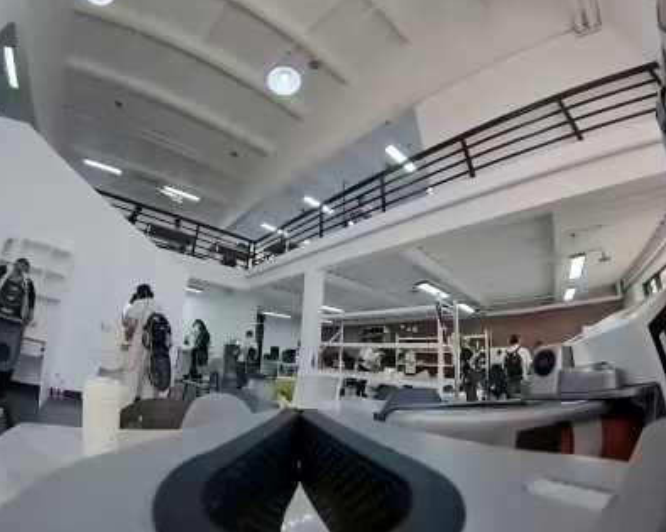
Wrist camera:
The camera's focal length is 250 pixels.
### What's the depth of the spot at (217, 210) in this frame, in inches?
It's 321.9 in away.

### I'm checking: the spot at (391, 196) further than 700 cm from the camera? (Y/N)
N

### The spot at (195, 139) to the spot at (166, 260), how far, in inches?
I'd say 161.8 in.

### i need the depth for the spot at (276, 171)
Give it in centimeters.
Its depth is about 600.3 cm.

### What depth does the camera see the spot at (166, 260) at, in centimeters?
That's 338.1 cm.

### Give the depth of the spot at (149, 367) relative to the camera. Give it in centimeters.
Its depth is about 220.1 cm.

